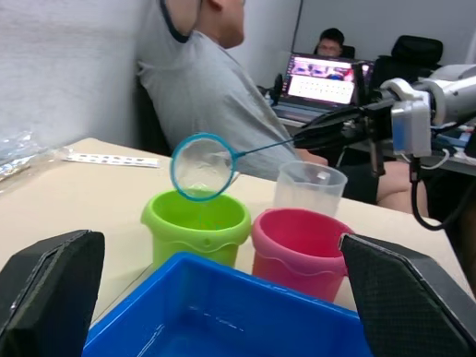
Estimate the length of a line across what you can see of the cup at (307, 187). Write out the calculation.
Actual size ≈ 8.1 cm
Endpoints: (276, 182), (342, 193)
Apparent size = √((342 − 276)² + (193 − 182)²) = 67 px
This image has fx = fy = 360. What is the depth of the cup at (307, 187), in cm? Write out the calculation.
Distance from the camera = focal length × actual size ÷ apparent size = 360 × 8.1 ÷ 67 = 43.5 cm
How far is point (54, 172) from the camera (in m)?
0.67
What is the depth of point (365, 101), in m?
0.38
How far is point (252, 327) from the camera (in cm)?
30.8
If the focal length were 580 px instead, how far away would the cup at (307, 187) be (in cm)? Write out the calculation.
Distance from the camera = focal length × actual size ÷ apparent size = 580 × 8.1 ÷ 67 = 70.1 cm
